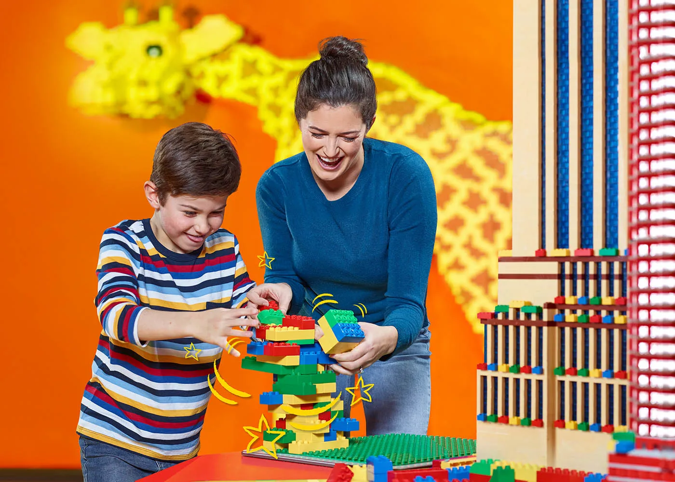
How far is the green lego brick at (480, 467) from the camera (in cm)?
209.7
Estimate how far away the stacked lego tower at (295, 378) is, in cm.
230.2
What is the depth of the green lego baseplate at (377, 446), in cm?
228.2
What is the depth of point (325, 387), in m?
2.310
